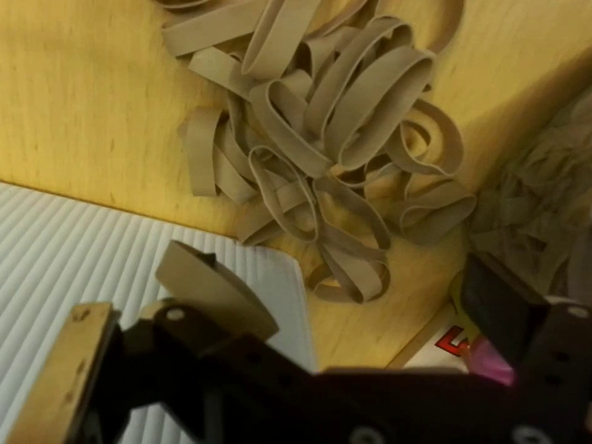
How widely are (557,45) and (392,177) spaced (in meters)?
0.095

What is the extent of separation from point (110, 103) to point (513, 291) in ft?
0.655

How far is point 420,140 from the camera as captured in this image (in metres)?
0.242

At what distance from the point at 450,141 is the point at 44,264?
21.0cm

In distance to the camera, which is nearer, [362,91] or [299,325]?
[362,91]

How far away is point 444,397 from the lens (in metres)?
0.086

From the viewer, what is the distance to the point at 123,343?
0.360 feet

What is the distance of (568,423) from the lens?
0.076 m

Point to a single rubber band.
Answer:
(216, 286)

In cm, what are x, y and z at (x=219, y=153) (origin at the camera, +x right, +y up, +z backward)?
(-3.8, 3.4, -22.3)

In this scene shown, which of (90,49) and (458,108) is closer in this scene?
(90,49)

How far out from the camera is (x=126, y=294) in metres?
0.207

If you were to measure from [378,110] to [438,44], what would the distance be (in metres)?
0.051

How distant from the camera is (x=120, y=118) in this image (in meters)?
0.231

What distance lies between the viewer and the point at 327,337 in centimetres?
32.7

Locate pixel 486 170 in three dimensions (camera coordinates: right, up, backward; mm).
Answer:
(102, 28, -254)

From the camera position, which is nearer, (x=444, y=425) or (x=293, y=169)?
(x=444, y=425)

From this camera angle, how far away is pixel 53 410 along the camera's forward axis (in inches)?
3.07
